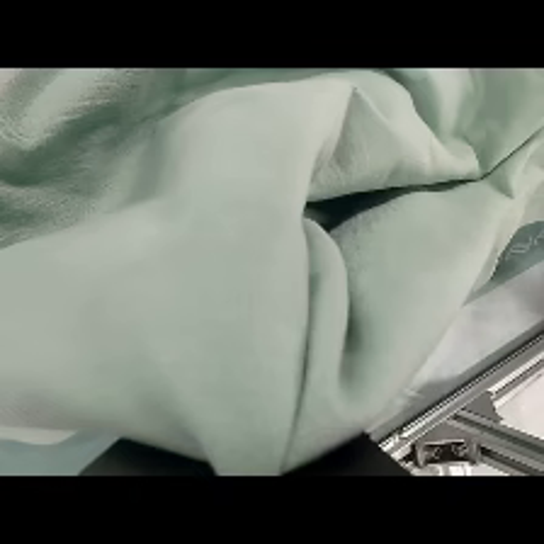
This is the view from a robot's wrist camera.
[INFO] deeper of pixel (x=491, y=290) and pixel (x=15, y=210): pixel (x=491, y=290)
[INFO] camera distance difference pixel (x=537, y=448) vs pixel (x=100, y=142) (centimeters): 9.1
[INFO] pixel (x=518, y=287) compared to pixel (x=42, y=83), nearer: pixel (x=42, y=83)
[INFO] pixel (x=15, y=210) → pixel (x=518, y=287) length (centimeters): 35.7
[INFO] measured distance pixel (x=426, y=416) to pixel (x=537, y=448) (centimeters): 7.0
